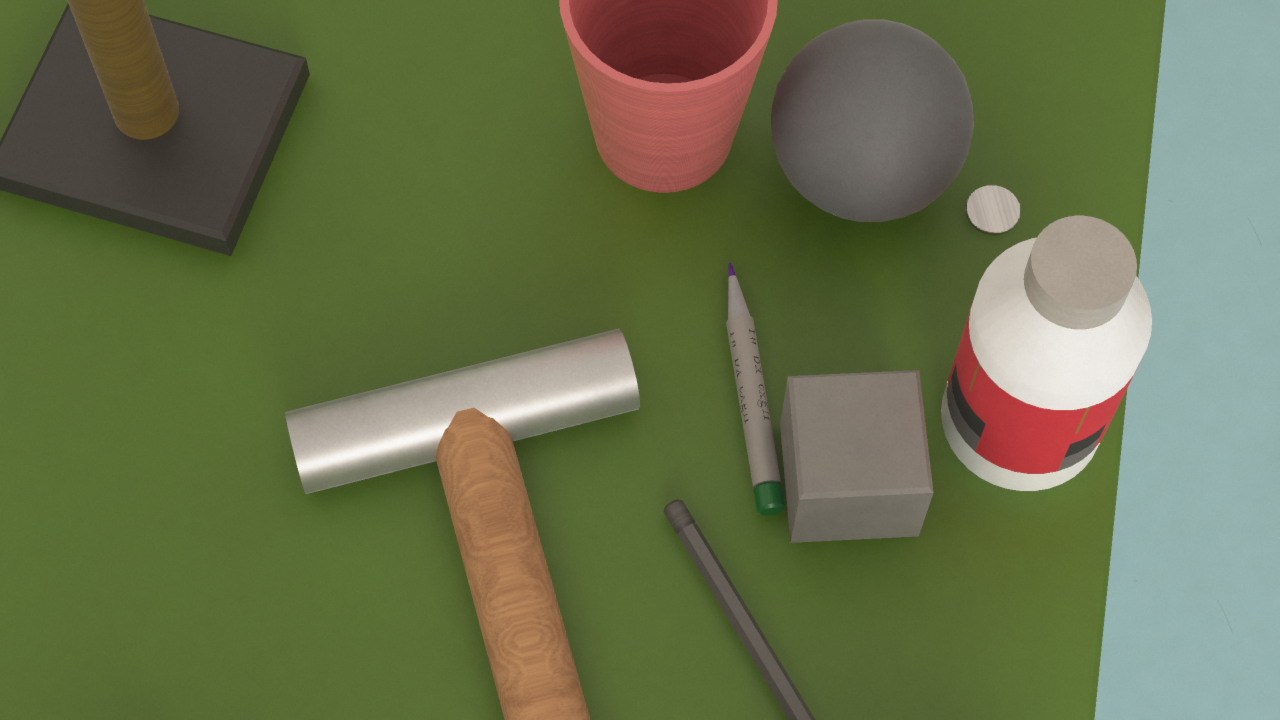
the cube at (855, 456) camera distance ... 0.70 metres
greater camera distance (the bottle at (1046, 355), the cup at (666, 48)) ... the cup
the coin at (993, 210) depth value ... 0.78 metres
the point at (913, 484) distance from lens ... 0.70 metres
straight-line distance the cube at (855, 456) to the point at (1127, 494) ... 0.83 metres
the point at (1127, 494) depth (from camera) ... 1.48 metres
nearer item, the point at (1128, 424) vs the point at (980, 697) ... the point at (980, 697)
